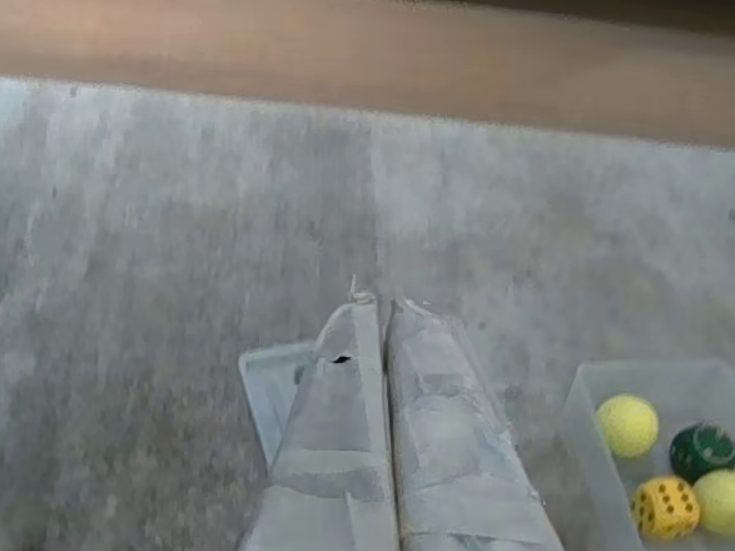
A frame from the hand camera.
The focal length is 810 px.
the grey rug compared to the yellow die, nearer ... yellow die
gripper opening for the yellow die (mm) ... 63
